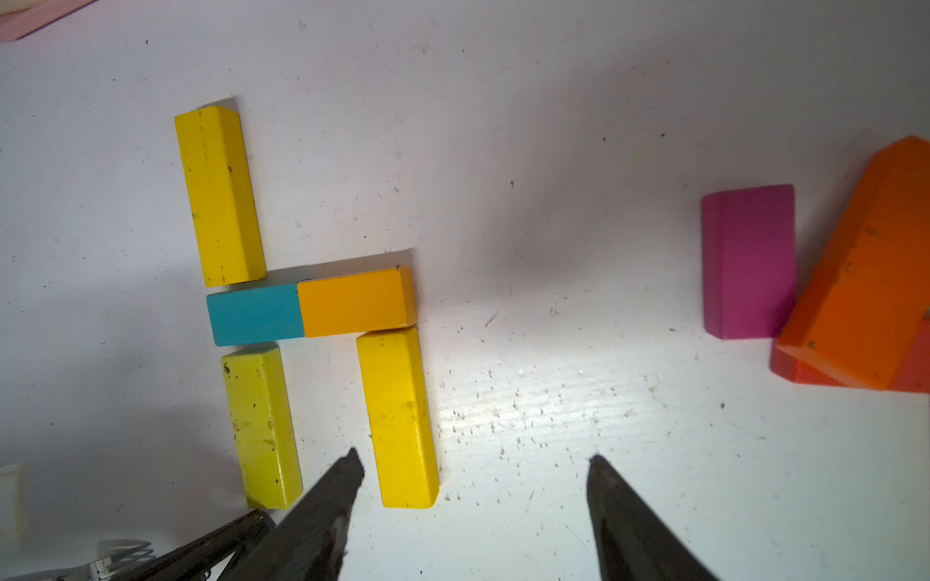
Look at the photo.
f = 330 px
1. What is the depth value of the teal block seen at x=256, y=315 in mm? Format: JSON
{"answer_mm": 180}
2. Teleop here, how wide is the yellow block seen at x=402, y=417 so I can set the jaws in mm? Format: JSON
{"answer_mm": 32}
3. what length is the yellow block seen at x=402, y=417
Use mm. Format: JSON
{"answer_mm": 92}
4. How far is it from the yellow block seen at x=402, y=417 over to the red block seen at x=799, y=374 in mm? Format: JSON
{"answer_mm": 181}
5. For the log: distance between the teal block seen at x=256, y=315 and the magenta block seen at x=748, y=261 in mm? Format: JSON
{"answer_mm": 240}
